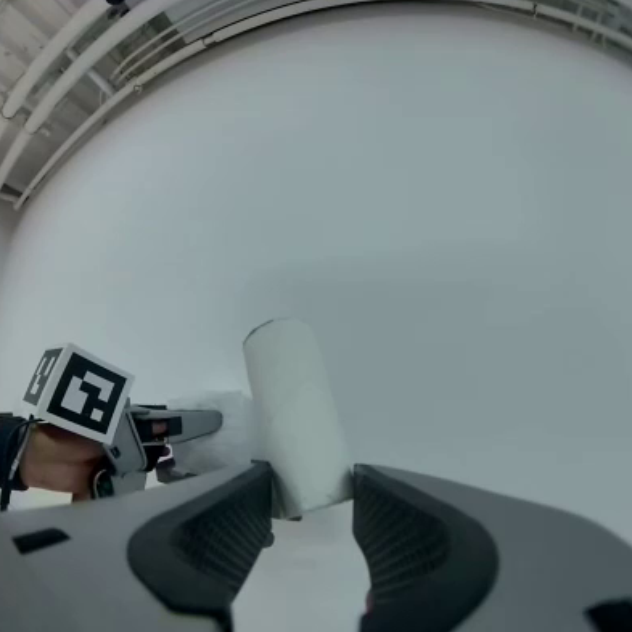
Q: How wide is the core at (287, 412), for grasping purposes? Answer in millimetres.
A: 42 mm
